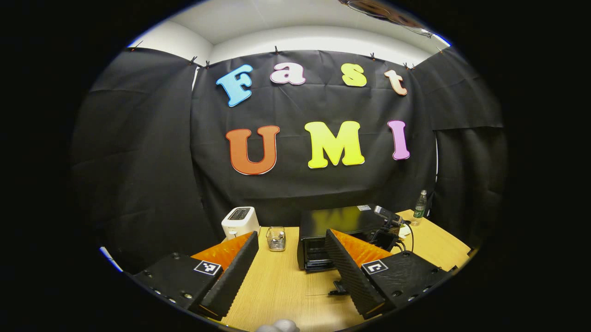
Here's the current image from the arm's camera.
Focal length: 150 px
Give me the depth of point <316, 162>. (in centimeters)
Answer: approximately 74 cm
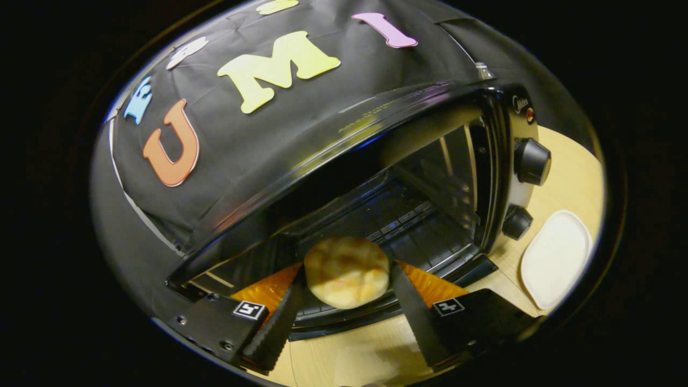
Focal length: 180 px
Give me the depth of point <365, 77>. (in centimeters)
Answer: approximately 41 cm
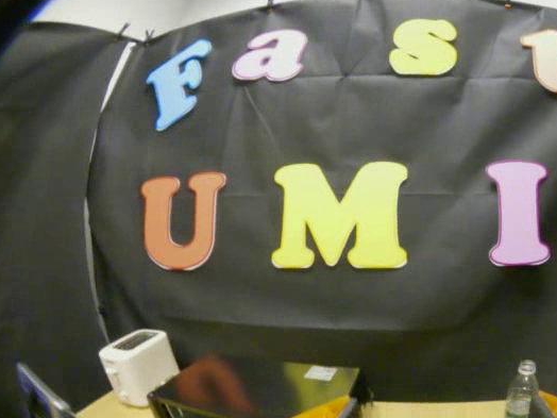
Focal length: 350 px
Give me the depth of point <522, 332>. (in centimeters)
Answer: approximately 63 cm
